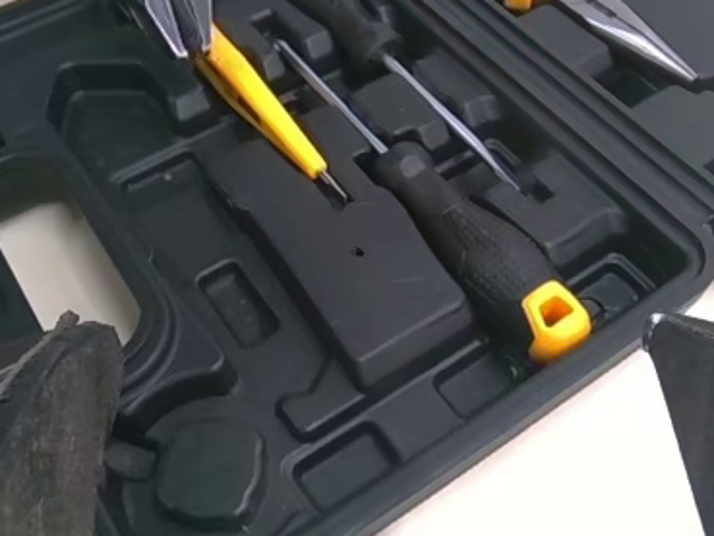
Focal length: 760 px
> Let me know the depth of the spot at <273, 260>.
By my estimate, the spot at <273, 260> is 23.3 centimetres from the camera.
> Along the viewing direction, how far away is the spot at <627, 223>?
The photo places the spot at <627, 223> at a depth of 24.1 centimetres.
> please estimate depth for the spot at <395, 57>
The spot at <395, 57> sits 28.3 centimetres from the camera.
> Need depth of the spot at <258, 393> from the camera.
Seen from the camera, the spot at <258, 393> lies at a depth of 21.4 centimetres.
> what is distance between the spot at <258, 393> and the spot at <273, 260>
Measured in 3D, the distance from the spot at <258, 393> to the spot at <273, 260> is 4.3 centimetres.
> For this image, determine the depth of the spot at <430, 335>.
The spot at <430, 335> has a depth from the camera of 22.0 centimetres.
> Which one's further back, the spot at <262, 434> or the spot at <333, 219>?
Of the spot at <262, 434> and the spot at <333, 219>, the camera is farther from the spot at <333, 219>.
